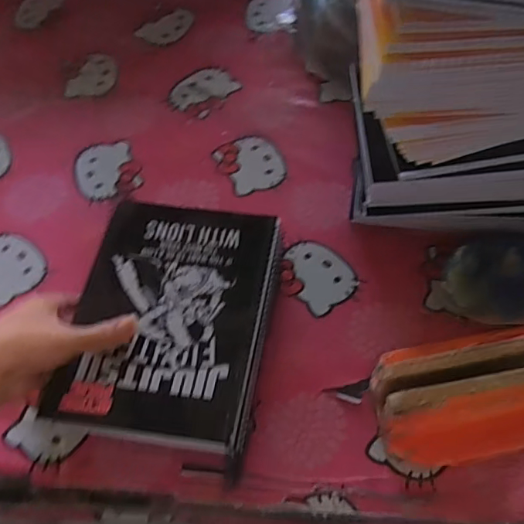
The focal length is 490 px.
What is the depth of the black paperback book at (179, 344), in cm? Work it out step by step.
Endpoints: (218, 210), (140, 442)
Real span ~ 20.5 cm
Apparent span = sqrt((218 - 140)**2 + (442 - 210)**2) = 245 px
Depth = focal length * real span / apparent span = 490 * 20.5 / 245 = 41.0 cm
